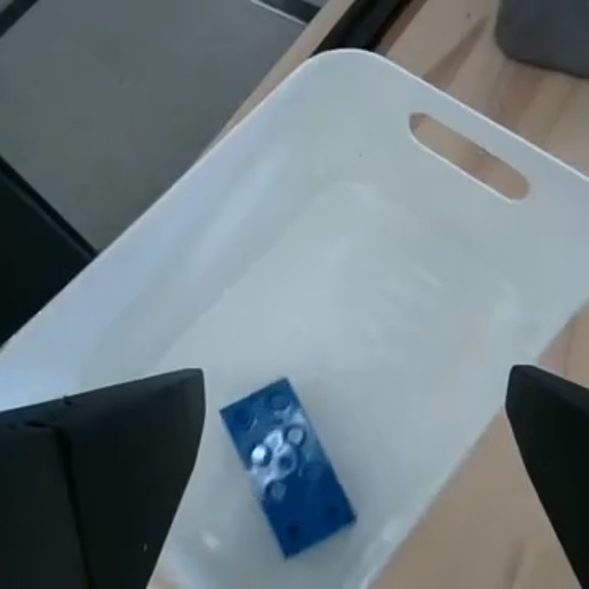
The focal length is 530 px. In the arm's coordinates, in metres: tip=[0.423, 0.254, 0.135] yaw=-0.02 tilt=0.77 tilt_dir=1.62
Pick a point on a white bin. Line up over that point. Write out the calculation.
White bin: pixel (565, 180)
Where the gripper would land: (354, 466)
Error right in the picture: about 0.077 m
Error up in the picture: about 0.087 m
Picture right, in the arm's axes = (cos(yaw), sin(yaw)) = (cos(-0.02), sin(-0.02)) = (1.000, -0.020)
Picture up, in the arm's axes = (-sin(yaw), cos(yaw)) = (0.020, 1.000)
Move = error right * picture right + error up * picture up = 0.077 * (1.000, -0.020) + 0.087 * (0.020, 1.000) = (0.079, 0.085) m
Target = tip + move = (0.423, 0.254) + (0.079, 0.085) = (0.502, 0.339) m
Length of the move = sqrt(0.079^2 + 0.085^2) = 0.116 m
Already lined up (within 0.02 m)? 0.116 >= 0.02, so no
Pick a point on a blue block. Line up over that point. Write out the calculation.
Blue block: pixel (288, 467)
Where the gripper would land: (354, 466)
Error right in the picture: about -0.027 m
Error up in the picture: about -0.002 m
Picture right, in the arm's axes = (cos(yaw), sin(yaw)) = (cos(-0.02), sin(-0.02)) = (1.000, -0.020)
Picture up, in the arm's axes = (-sin(yaw), cos(yaw)) = (0.020, 1.000)
Move = error right * picture right + error up * picture up = -0.027 * (1.000, -0.020) + (-0.002) * (0.020, 1.000) = (-0.027, -0.001) m
Target = tip + move = (0.423, 0.254) + (-0.027, -0.001) = (0.396, 0.253) m
Length of the move = sqrt((-0.027)^2 + (-0.001)^2) = 0.027 m
Already lined up (within 0.02 m)? 0.027 >= 0.02, so no
